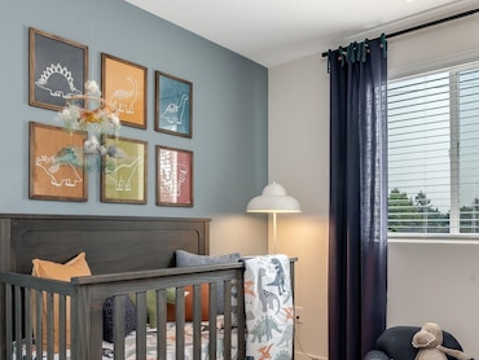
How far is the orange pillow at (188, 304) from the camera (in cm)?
252.5
